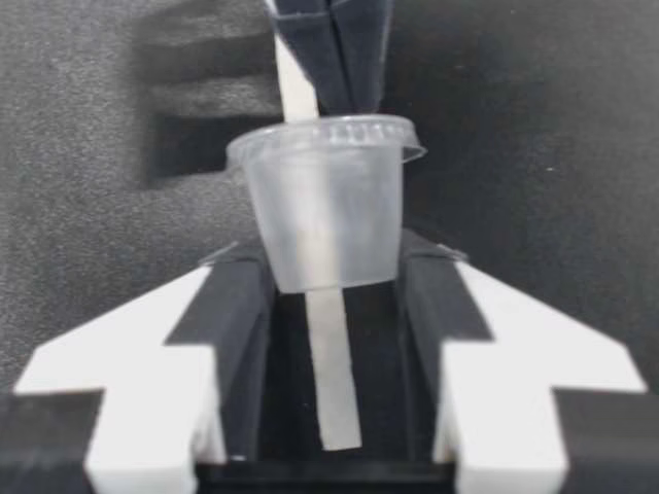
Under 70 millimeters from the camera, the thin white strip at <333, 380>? Nope.
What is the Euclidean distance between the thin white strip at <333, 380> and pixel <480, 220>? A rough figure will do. 56 millimeters.
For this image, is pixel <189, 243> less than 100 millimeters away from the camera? Nope.
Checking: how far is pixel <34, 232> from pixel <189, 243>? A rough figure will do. 46 millimeters.
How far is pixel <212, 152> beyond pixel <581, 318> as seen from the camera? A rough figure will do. 27 millimeters.
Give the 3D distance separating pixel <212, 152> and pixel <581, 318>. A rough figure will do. 108 millimeters.
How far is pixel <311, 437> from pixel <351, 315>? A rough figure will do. 32 millimeters.
